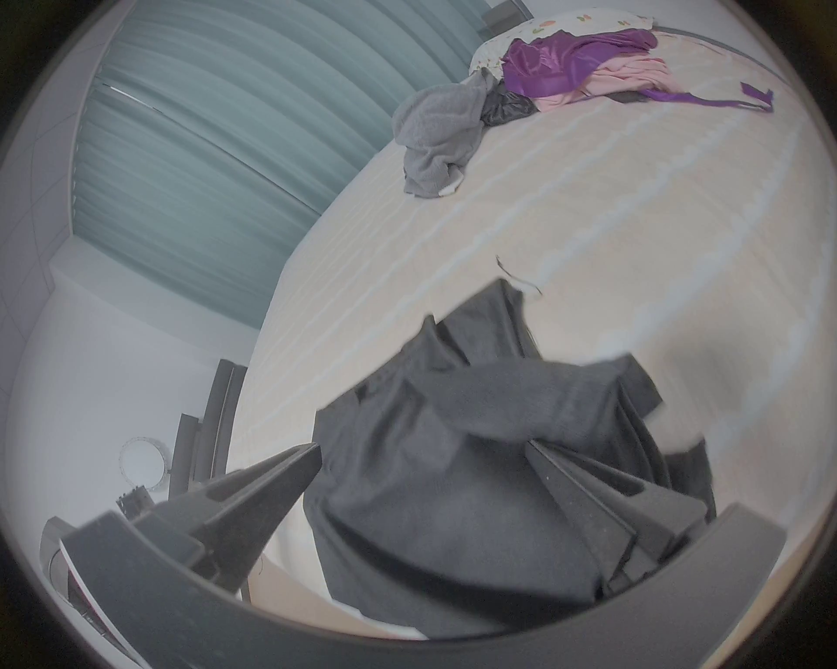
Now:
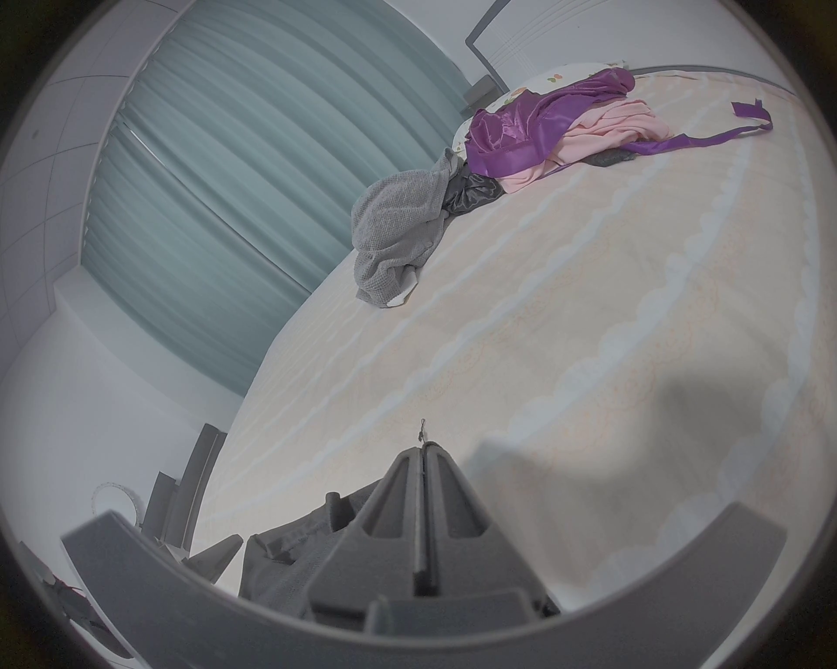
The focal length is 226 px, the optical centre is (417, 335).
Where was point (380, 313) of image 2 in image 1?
[430, 203]
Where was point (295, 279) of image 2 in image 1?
[305, 202]
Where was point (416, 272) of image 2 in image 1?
[460, 169]
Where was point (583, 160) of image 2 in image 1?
[606, 95]
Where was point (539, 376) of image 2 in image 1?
[579, 219]
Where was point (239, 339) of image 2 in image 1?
[248, 271]
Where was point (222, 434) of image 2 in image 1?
[240, 366]
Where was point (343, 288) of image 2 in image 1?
[370, 196]
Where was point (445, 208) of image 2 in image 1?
[482, 119]
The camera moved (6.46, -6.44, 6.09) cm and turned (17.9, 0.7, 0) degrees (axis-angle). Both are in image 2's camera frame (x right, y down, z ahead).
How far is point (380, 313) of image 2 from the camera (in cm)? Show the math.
Match in image 1: (430, 203)
Lens distortion: too large to triangulate
Depth ≈ 29.8 cm
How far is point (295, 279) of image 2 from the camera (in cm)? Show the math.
Match in image 1: (305, 202)
Lens distortion: too large to triangulate
Depth ≈ 144.0 cm
